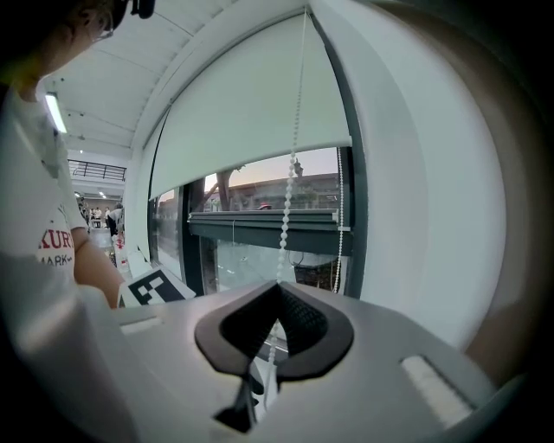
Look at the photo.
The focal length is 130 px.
Tell me the distance from the camera to point (362, 169). Report lengths in centimetres. Number only. 28.9
Depth to point (358, 201), please. Report lengths in centimetres. Number only. 30.3
checking depth order, point (344, 227) or point (256, 273) nearer the camera? point (344, 227)
